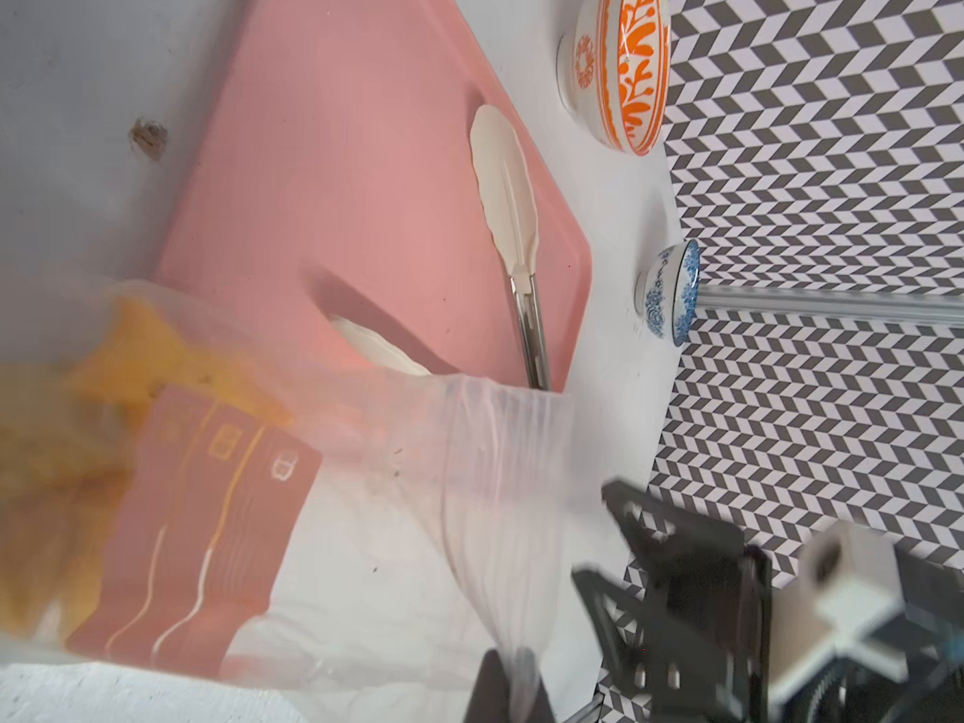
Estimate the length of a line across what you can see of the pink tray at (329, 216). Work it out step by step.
Actual size ≈ 19.3 cm
Edges: (346, 366), (466, 23)
Size in pixels = sqrt((466 - 346)^2 + (366 - 23)^2) = 363 px
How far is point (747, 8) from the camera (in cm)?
41.2
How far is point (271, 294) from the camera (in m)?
0.191
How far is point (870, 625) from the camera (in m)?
0.179
